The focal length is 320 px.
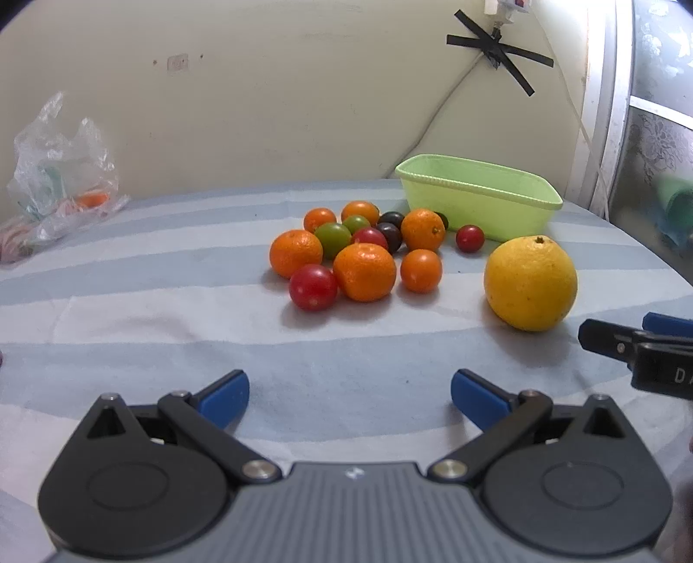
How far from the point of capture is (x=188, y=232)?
0.302 metres

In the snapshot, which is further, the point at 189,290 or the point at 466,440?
the point at 189,290

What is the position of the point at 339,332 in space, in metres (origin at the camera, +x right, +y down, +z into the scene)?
(-0.009, 0.020, 0.190)

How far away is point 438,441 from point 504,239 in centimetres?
22.9

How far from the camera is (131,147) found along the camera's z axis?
386mm

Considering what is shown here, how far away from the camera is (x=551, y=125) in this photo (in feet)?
1.595

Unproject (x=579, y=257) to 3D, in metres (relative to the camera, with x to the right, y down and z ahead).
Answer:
(0.242, -0.044, 0.286)

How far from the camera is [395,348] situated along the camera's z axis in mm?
180

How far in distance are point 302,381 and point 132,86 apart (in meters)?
0.517

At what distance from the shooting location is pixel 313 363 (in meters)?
0.170

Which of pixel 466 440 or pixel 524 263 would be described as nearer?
pixel 466 440

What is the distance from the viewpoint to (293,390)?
0.154 meters

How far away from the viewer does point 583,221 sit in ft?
1.279

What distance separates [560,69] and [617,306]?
0.520m

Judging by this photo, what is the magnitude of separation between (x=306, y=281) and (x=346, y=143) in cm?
36.3

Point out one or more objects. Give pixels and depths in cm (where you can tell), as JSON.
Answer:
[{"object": "light green rectangular plastic basin", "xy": [477, 204], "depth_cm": 27.5}, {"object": "crumpled clear plastic bag", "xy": [61, 173]}, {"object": "cream wall", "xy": [260, 108], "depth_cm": 40.9}]

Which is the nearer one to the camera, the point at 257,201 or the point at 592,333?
the point at 592,333

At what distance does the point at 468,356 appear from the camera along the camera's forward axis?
176 millimetres
